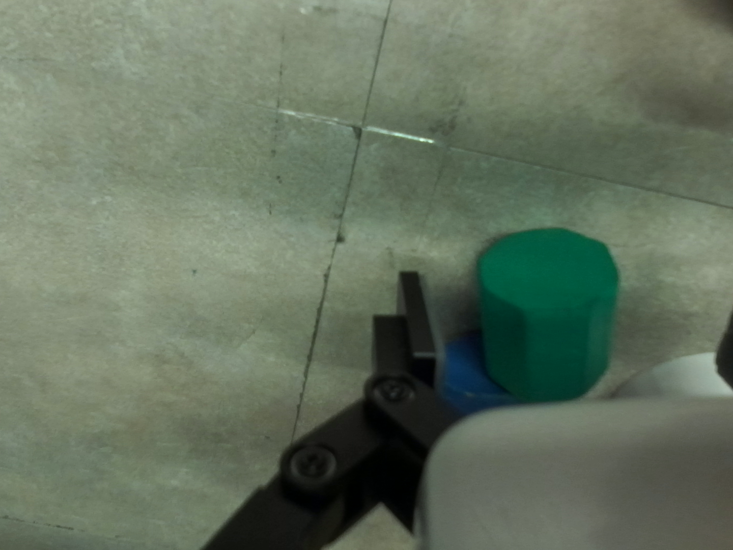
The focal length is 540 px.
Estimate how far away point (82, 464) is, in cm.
29.3
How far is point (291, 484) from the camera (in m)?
0.093
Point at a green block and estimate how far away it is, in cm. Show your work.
Pixel: (549, 315)
Edge pixels: (480, 318), (615, 311)
Apparent span = √((615 - 480)² + (318 - 311)²) = 135 px
Actual span ≈ 3.7 cm
Depth = focal length × actual span / apparent span = 540 × 3.7 / 135 = 14.8 cm
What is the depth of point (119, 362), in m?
0.234
